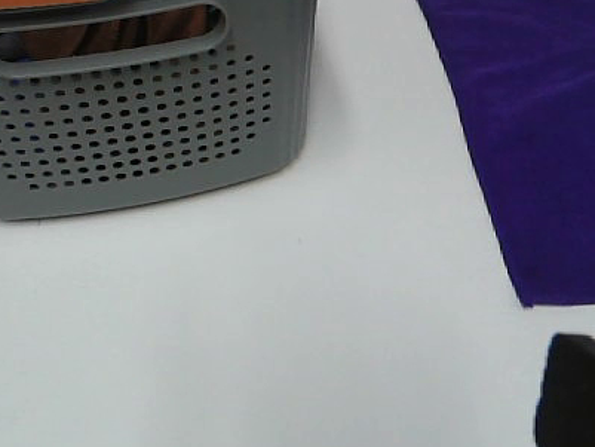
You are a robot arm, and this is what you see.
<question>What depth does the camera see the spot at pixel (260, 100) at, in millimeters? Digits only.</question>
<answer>401</answer>
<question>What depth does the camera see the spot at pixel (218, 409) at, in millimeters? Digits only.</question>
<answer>366</answer>
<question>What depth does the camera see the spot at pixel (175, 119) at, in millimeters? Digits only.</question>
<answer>391</answer>
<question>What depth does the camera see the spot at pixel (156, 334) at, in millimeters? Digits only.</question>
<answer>391</answer>
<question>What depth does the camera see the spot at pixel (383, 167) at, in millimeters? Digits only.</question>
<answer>473</answer>
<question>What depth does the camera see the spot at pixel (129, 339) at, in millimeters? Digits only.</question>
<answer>389</answer>
